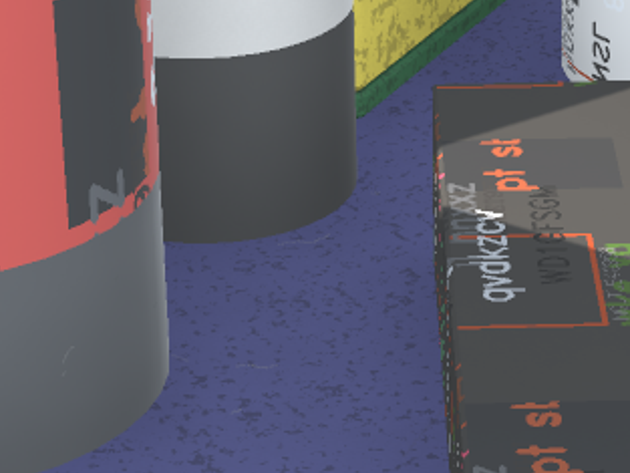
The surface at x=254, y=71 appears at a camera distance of 55.6 centimetres.
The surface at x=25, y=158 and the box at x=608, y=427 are 10.9 centimetres apart.
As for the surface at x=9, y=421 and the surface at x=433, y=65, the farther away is the surface at x=433, y=65.
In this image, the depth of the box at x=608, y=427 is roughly 42.3 centimetres.
